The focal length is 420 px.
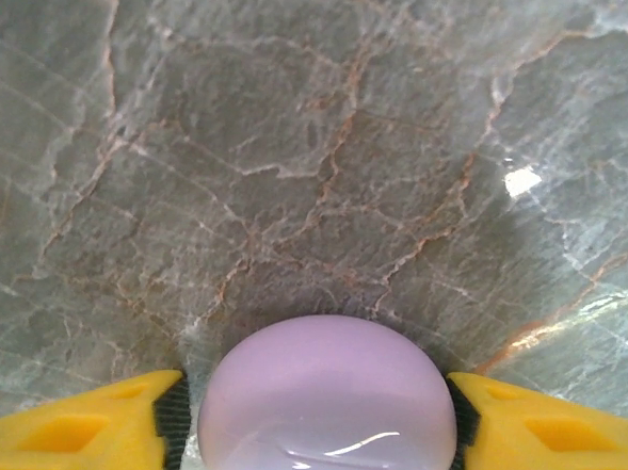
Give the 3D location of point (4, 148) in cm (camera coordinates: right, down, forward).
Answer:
(-5.1, -1.4, 6.8)

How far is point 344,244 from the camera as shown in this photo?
75 mm

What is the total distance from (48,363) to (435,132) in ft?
0.303

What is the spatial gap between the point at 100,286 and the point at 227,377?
31 mm

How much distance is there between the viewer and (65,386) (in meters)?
0.093

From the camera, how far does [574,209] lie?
0.234 feet

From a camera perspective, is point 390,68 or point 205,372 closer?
point 390,68

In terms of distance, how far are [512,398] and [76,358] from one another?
8.9cm

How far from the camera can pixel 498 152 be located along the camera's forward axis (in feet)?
0.219

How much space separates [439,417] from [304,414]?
27 mm

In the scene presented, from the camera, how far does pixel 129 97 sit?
6.4 centimetres

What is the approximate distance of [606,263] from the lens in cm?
7.6

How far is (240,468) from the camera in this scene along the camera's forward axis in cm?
8.1

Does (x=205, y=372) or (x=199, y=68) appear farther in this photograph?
(x=205, y=372)

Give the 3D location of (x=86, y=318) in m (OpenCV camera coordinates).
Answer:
(-0.046, 0.017, 0.084)

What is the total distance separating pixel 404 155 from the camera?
0.221 ft

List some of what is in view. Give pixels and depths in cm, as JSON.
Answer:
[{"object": "lilac case", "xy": [327, 402], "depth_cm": 7.7}]
